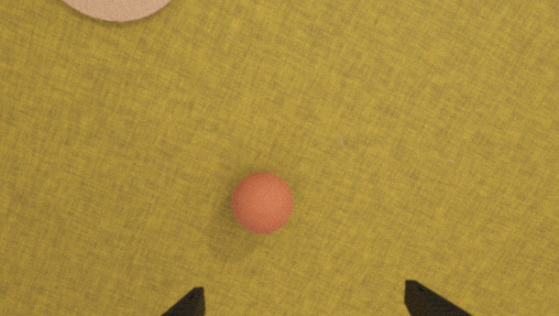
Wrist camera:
the ball located at (262,202) camera range (inches):
10.0
distance between the ball located at (262,202) and the surface at (436,115) (inches):
5.7
lens-to-surface at (553,3) distance (inches):
11.2
estimated depth of the surface at (232,190) (inches):
11.6
the surface at (287,296) distance from viewpoint (inches):
12.4
